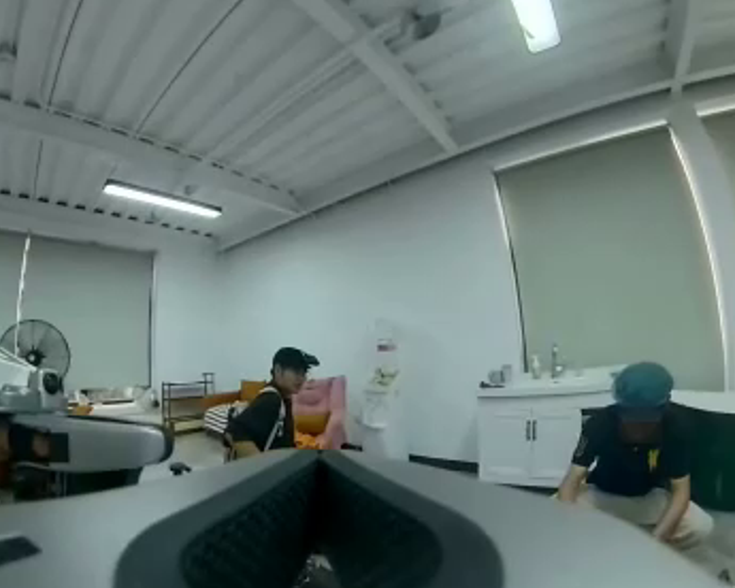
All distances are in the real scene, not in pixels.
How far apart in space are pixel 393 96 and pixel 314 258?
2.083 m

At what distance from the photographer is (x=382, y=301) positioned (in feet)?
10.762

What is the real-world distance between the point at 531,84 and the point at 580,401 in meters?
2.319

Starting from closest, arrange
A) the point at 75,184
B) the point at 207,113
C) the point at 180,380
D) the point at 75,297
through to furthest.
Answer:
1. the point at 207,113
2. the point at 75,184
3. the point at 75,297
4. the point at 180,380

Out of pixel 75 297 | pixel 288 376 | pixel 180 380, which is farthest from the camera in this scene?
pixel 180 380

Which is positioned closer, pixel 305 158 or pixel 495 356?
pixel 495 356

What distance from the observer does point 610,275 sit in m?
2.295

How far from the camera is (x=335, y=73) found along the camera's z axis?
197.7 centimetres

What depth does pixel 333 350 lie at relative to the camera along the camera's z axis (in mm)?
3511

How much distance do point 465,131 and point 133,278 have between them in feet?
15.386

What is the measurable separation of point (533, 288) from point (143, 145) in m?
3.592

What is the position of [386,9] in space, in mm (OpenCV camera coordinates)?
(168, -1634, 1501)

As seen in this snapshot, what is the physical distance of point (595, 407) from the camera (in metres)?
1.734

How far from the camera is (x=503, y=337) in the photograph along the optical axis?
2660 mm

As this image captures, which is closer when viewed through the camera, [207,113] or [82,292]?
[207,113]

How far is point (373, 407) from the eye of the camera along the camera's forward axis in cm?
268.9

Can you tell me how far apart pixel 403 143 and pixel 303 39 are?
1526mm

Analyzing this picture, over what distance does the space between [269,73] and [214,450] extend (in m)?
3.742

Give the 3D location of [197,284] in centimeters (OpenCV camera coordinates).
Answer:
(-267.9, -14.9, 460.3)

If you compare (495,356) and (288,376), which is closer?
(288,376)

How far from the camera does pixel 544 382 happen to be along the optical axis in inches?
83.42

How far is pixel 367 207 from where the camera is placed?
350.1 centimetres

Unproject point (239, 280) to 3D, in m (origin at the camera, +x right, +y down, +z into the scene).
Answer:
(-1.924, -0.210, 4.580)
